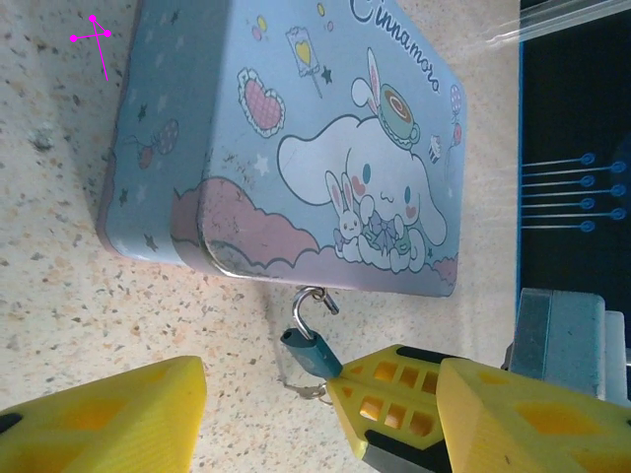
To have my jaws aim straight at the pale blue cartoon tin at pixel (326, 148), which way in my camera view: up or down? In the picture, up.
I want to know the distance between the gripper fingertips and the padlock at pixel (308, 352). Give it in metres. 0.09m away.
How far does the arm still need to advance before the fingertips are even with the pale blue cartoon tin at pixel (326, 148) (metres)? Around 0.07m to go.
